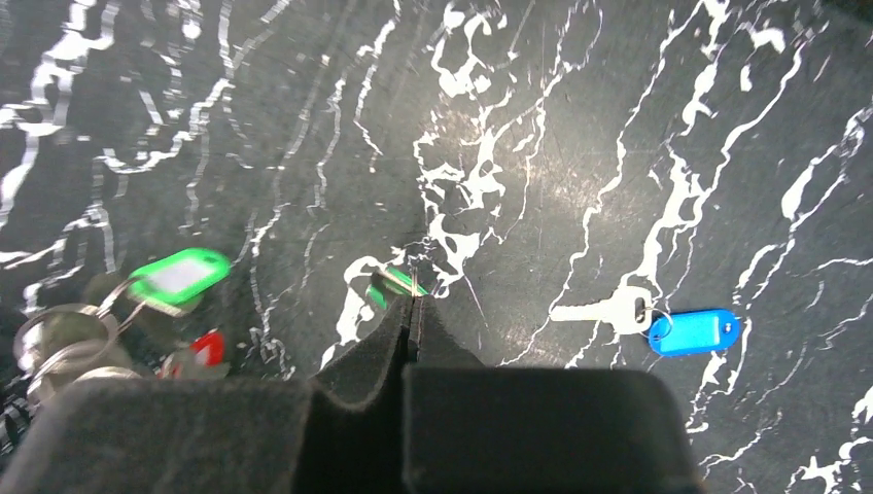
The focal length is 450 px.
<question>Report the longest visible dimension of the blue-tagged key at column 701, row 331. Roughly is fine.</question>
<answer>about 5 cm</answer>
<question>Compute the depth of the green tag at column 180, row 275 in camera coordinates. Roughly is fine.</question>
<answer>about 22 cm</answer>
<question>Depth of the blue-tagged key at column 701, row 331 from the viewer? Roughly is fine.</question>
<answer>about 23 cm</answer>
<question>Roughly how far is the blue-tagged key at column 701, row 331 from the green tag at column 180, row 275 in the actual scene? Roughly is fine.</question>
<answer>about 27 cm</answer>
